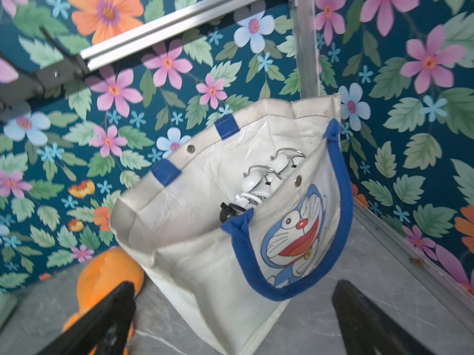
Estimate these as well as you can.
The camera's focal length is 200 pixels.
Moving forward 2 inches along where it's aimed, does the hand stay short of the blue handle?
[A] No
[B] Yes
B
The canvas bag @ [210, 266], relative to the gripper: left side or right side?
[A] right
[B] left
B
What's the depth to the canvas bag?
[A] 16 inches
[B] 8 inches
B
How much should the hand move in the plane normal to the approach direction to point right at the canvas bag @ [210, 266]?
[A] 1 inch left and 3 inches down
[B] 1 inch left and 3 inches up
A
